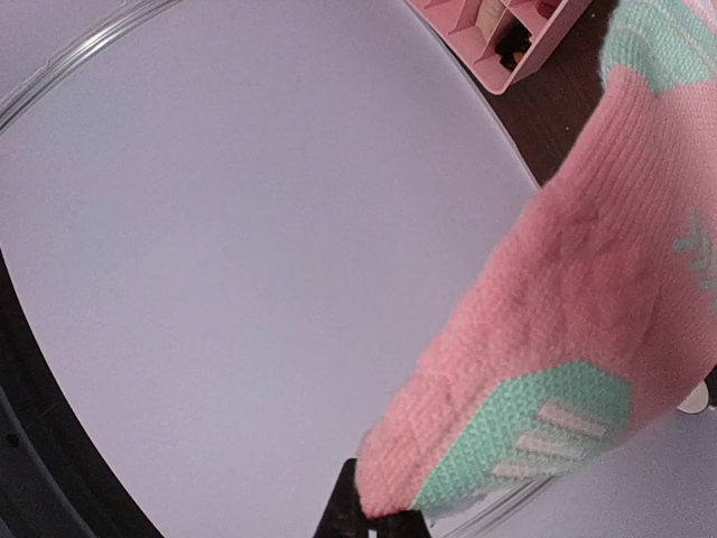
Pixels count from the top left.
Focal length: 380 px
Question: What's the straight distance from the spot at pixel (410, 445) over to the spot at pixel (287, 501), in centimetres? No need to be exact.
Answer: The spot at pixel (287, 501) lies at a distance from the spot at pixel (410, 445) of about 64 centimetres.

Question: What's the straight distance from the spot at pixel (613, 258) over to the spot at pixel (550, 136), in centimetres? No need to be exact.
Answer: The spot at pixel (550, 136) lies at a distance from the spot at pixel (613, 258) of about 52 centimetres.

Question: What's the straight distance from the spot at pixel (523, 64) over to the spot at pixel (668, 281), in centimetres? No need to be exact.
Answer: The spot at pixel (668, 281) lies at a distance from the spot at pixel (523, 64) of about 40 centimetres.

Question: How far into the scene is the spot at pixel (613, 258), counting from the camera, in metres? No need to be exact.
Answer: Along the camera's viewing axis, the spot at pixel (613, 258) is 0.08 metres out.

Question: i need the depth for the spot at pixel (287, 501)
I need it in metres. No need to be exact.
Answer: The range from the camera to the spot at pixel (287, 501) is 0.58 metres.

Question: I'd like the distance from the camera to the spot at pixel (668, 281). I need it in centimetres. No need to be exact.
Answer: The distance between the lens and the spot at pixel (668, 281) is 8 centimetres.

